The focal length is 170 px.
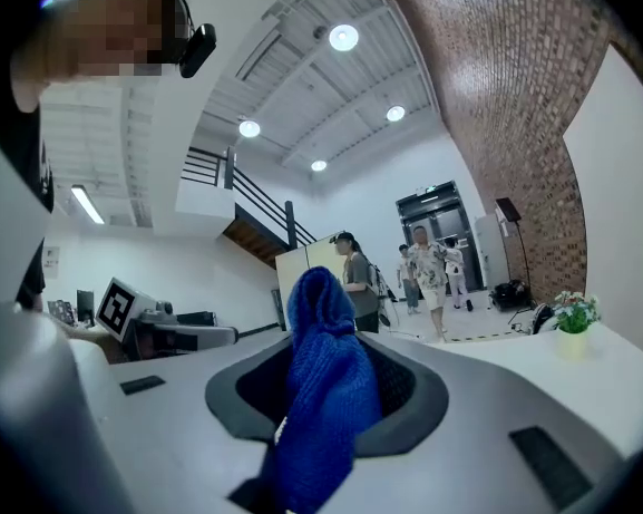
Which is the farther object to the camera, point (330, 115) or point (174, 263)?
point (330, 115)

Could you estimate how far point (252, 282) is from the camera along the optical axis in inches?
176.10

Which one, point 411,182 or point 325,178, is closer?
point 411,182

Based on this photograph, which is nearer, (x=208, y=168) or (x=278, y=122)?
(x=208, y=168)

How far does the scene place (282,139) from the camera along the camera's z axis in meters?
5.227

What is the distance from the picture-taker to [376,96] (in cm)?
363.3

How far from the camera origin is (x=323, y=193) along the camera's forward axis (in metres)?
7.032

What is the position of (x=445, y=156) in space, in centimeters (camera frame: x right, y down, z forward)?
(381.7, -309.7, 395.1)

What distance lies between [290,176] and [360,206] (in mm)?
3018

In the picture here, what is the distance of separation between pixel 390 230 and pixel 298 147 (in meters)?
4.476

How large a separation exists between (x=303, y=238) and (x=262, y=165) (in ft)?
10.659

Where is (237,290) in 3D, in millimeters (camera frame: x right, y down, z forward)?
(-2176, 878, 4114)

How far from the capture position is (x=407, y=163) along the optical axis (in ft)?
15.602

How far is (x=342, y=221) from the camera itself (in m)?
6.384

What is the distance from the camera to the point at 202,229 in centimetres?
315.0

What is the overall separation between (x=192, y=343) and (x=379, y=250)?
576.8cm

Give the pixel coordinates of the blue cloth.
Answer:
(322,399)

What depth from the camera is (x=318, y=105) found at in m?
4.028
